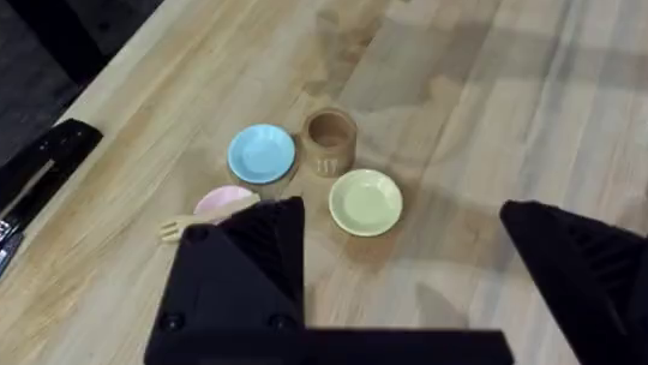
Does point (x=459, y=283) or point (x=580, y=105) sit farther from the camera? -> point (x=580, y=105)
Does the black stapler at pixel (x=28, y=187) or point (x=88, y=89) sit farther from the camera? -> point (x=88, y=89)
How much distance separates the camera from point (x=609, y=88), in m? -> 0.554 m
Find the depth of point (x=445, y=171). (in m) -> 0.508 m
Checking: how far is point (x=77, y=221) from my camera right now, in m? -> 0.488 m
